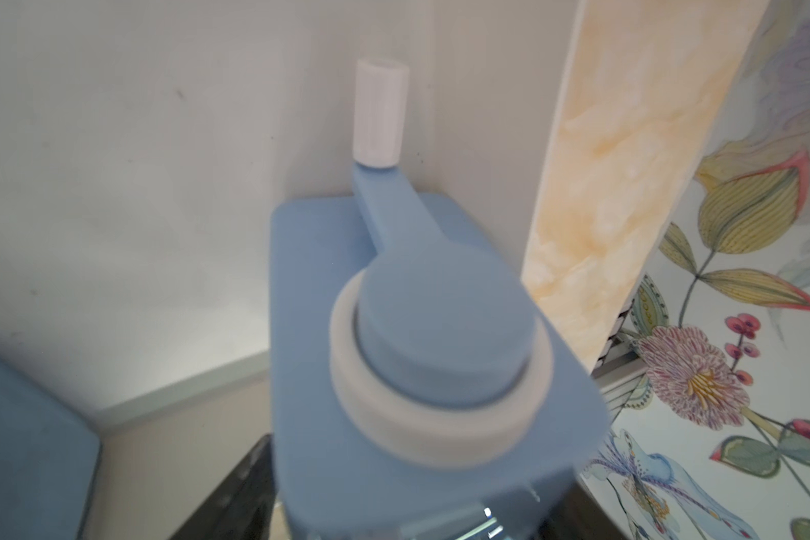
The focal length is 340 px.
### Which one, up or down in the camera frame, makes the tool point straight at the light blue pencil sharpener at (423, 342)?
For pointing at the light blue pencil sharpener at (423, 342), the required shift in the wrist image is up.

### What lateral offset separates the light blue pencil sharpener at (423, 342) from the gripper's fingertips?
With respect to the gripper tips, the lateral displacement of the light blue pencil sharpener at (423, 342) is 0.3 cm to the right.

### Need depth of the light blue pencil sharpener at (423, 342) from the camera.
The distance from the camera to the light blue pencil sharpener at (423, 342) is 4.5 cm.

